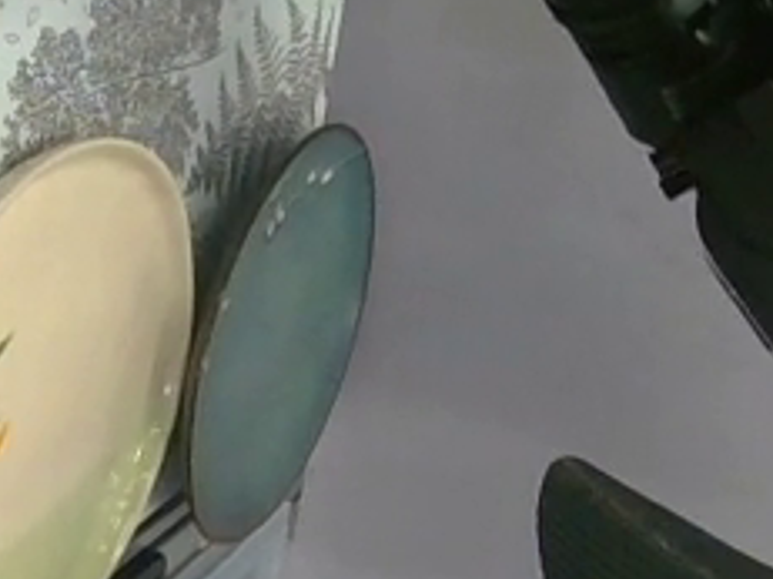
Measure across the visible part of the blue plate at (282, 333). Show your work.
Real size ≈ 20.9 cm
Edge pixels: (210, 540), (347, 128)
Size in pixels = sqrt((347 - 210)^2 + (540 - 128)^2) = 434 px
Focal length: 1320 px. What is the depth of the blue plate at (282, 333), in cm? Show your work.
Depth = focal length * real size / size in pixels = 1320 * 20.9 / 434 = 63.6 cm
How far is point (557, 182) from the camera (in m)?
0.69
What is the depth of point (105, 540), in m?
0.54
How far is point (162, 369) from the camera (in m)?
0.55
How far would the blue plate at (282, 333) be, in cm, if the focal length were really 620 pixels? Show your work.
Depth = focal length * real size / size in pixels = 620 * 20.9 / 434 = 29.9 cm
